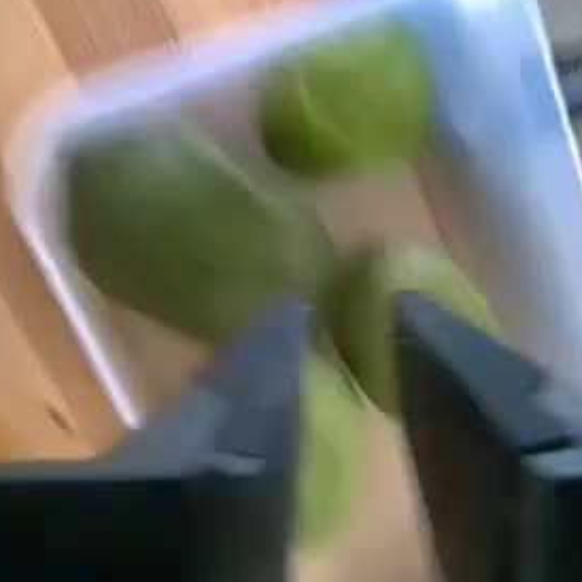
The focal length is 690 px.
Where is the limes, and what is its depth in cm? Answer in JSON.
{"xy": [345, 98], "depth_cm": 17.8}
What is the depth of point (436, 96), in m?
0.203
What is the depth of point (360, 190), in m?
0.217
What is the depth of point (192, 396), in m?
0.069
